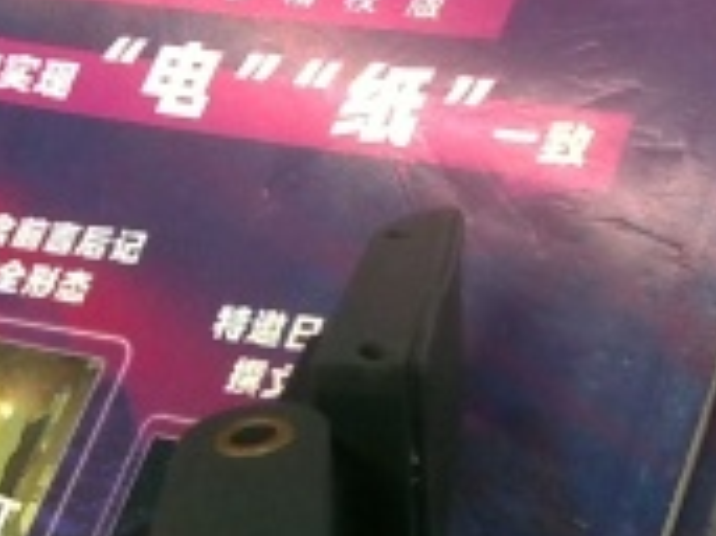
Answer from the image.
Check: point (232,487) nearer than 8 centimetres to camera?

Yes

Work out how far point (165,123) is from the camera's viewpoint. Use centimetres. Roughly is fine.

13 centimetres

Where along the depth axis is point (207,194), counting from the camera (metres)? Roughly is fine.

0.12 metres

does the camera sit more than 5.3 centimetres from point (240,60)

Yes

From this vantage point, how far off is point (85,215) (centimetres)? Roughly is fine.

13 centimetres

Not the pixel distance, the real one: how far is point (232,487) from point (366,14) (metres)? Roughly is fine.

0.07 metres

